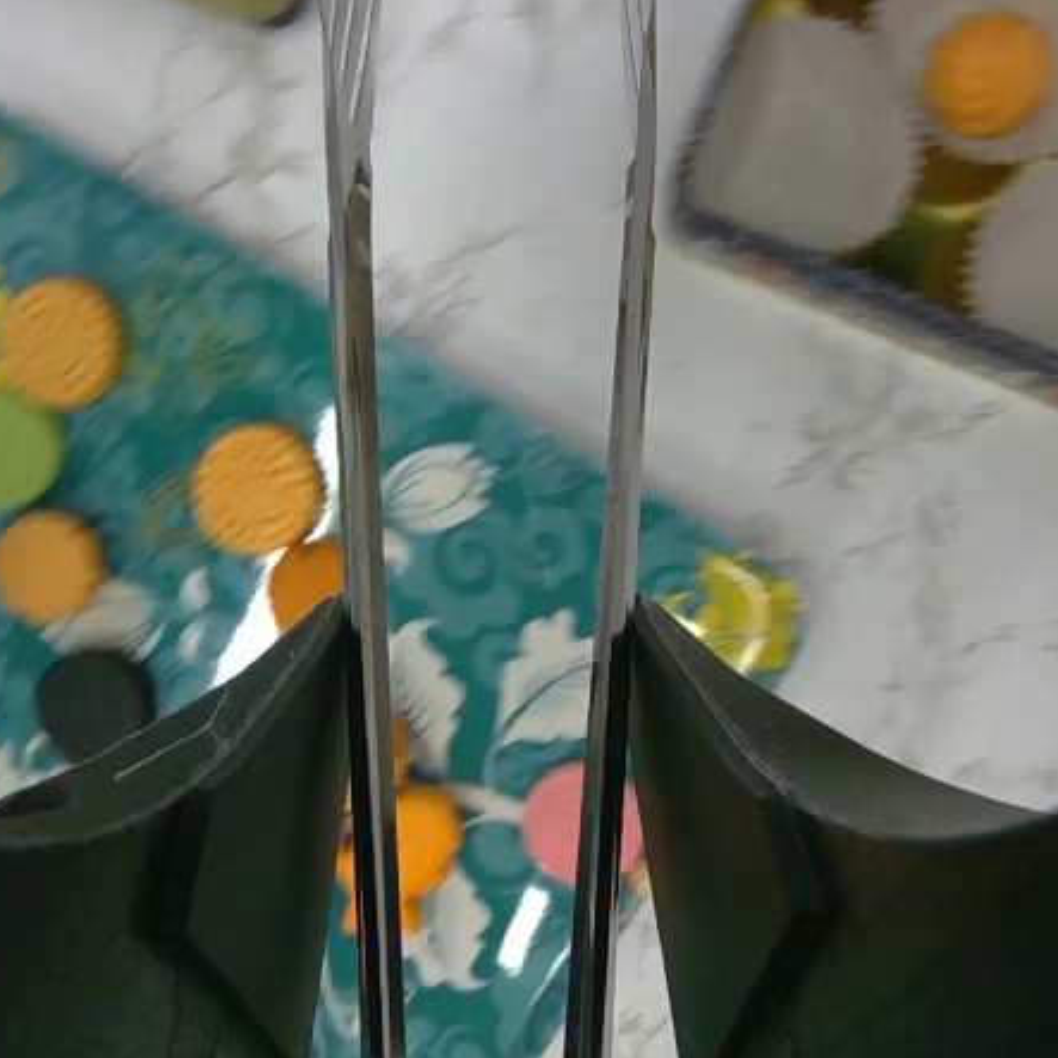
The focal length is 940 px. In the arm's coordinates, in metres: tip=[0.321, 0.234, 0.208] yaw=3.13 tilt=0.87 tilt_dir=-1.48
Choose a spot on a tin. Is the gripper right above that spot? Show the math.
Tin: pixel (863, 299)
Spot straight below the gripper: (556, 546)
Gap right in the picture ≈ 0.098 m
Gap up in the picture ≈ 0.080 m
Picture right, in the arm's axes = (cos(yaw), sin(yaw)) = (cos(3.13), sin(3.13)) = (-1.000, 0.012)
Picture up, in the arm's axes = (-sin(yaw), cos(yaw)) = (-0.012, -1.000)
Move = gap right × picture right + gap up × picture up = 0.098 × (-1.000, 0.012) + 0.080 × (-0.012, -1.000) = (-0.099, -0.079) m
New position = tip + move = (0.321, 0.234) + (-0.099, -0.079) = (0.222, 0.155) m
Distance to move = √((-0.099)² + (-0.079)²) = 0.127 m
Lined up (within 0.02 m)? 0.127 ≥ 0.02, so no
